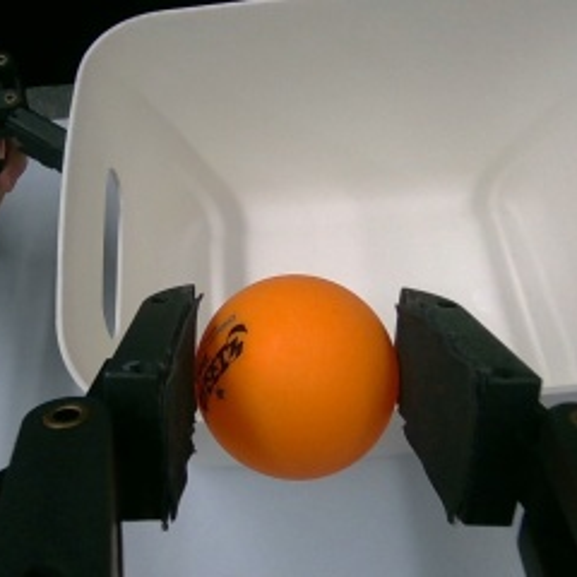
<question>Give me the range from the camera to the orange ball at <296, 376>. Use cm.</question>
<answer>roughly 8.0 centimeters</answer>
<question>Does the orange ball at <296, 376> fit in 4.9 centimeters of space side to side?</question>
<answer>yep</answer>
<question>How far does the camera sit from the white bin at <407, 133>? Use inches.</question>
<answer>roughly 12.0 inches</answer>
